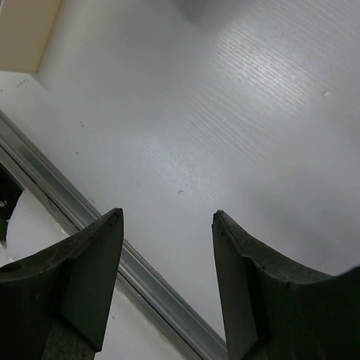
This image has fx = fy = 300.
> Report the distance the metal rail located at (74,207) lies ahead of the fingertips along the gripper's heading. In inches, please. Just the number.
6.3
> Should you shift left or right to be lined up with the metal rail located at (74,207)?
left
